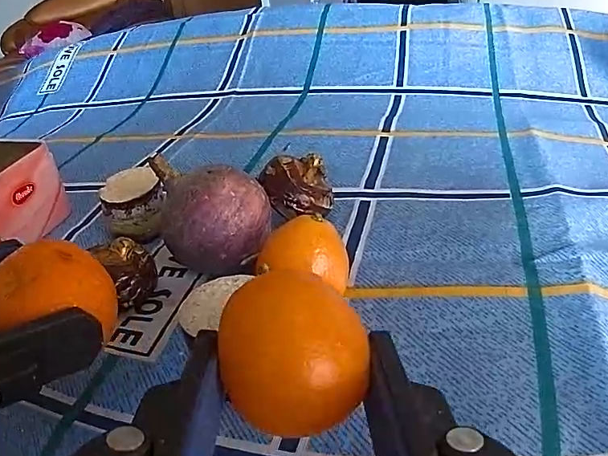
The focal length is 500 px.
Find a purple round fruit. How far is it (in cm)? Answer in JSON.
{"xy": [218, 209], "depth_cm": 19.3}
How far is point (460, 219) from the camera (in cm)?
22.3
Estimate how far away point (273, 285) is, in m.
0.11
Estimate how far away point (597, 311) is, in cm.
15.4
